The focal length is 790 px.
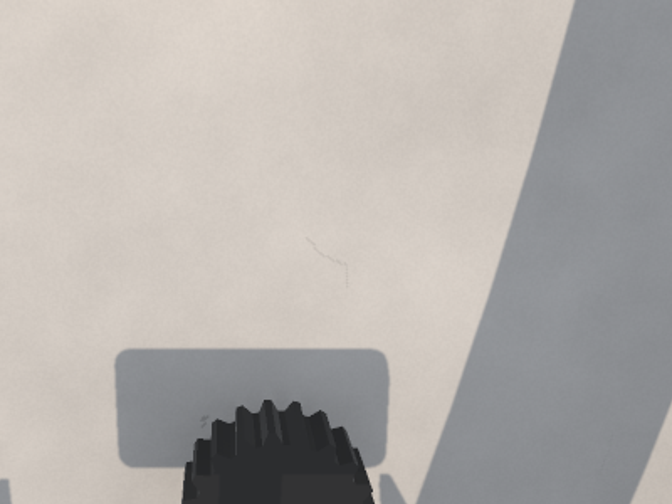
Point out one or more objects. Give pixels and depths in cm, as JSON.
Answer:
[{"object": "gear", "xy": [266, 484], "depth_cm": 19.0}]

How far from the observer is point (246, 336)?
0.20 metres

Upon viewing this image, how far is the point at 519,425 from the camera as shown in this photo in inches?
8.53

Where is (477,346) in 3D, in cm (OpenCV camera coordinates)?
(3.6, 2.5, 21.0)

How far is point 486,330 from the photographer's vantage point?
20.9cm

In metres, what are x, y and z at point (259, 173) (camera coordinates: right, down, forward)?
(-0.019, -0.019, 0.192)

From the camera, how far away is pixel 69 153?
7.24 inches

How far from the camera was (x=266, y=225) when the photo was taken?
0.20 meters

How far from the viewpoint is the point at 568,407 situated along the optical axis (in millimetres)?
217

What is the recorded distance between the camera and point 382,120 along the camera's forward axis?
0.19 m

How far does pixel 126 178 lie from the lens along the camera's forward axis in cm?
18.7
